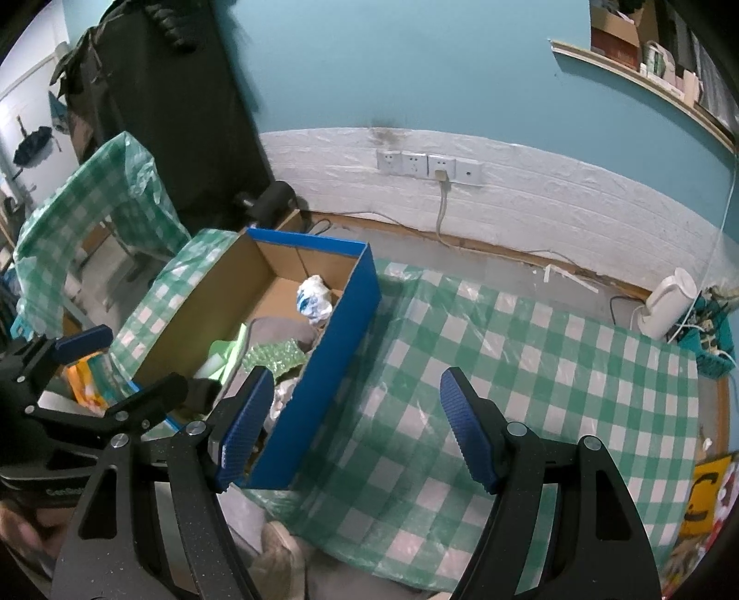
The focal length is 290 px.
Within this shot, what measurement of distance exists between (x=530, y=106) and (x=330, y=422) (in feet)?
2.671

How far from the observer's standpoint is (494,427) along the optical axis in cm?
7.7

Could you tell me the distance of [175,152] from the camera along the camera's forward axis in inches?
26.96

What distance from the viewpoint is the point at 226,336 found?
44.0 cm

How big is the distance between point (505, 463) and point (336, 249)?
0.342 m

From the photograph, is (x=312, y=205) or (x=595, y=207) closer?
(x=595, y=207)

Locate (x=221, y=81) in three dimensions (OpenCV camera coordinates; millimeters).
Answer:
(-476, -766, 695)

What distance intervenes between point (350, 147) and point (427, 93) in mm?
335

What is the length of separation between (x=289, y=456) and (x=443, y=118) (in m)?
0.833

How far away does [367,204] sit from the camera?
1.036 meters

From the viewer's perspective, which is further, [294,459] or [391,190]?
[391,190]

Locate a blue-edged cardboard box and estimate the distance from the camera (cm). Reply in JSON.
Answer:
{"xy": [342, 333], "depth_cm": 32.3}

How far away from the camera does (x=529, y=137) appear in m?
0.569

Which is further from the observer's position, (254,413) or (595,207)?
(595,207)

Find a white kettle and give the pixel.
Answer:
(665, 300)

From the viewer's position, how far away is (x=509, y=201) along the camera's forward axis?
2.470 feet

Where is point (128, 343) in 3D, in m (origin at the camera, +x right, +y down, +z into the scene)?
(-0.497, 0.096, 0.466)

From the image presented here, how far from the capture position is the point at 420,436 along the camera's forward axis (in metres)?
0.300

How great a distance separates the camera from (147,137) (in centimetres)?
57.5
